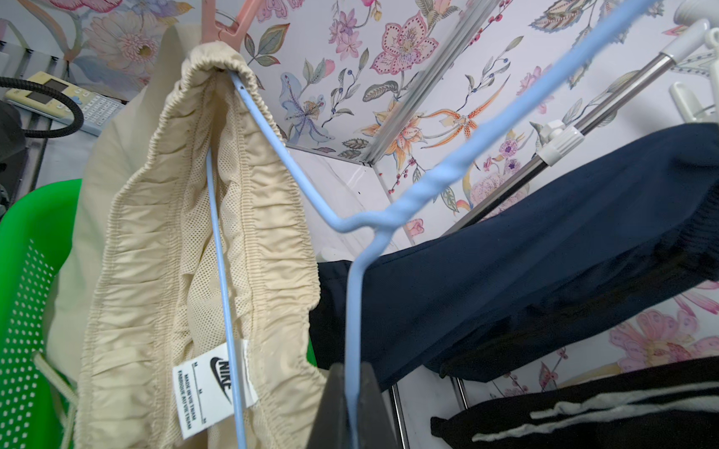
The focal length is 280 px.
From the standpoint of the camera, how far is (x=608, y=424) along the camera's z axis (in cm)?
27.6

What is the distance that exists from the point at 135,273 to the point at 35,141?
15.66 inches

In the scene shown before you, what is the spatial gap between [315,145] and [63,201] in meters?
0.617

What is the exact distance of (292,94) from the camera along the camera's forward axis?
2.255ft

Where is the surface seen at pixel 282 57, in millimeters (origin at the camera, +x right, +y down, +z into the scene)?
(-171, -344, 614)

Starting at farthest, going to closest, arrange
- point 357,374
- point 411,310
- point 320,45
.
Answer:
point 320,45
point 411,310
point 357,374

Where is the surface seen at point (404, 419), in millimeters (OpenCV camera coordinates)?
(72, 292, 455)

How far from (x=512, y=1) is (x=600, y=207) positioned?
66.0cm

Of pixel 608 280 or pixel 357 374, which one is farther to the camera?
pixel 608 280

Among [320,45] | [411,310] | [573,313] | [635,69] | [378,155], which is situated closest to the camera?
[411,310]

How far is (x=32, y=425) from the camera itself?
0.749ft

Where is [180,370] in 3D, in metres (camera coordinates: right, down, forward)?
(-0.105, 0.080, 0.162)

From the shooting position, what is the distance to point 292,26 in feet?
1.886

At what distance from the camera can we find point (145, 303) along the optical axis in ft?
0.564

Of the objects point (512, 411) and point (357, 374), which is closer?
point (357, 374)

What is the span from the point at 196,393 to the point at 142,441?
3.4cm

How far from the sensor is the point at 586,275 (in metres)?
0.303

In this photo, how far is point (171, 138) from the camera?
149 mm

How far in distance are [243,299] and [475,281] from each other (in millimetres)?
197

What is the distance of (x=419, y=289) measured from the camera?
295 mm

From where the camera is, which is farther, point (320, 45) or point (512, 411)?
point (320, 45)

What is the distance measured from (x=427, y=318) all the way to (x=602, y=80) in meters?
0.555

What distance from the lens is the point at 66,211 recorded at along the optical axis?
27.9 centimetres
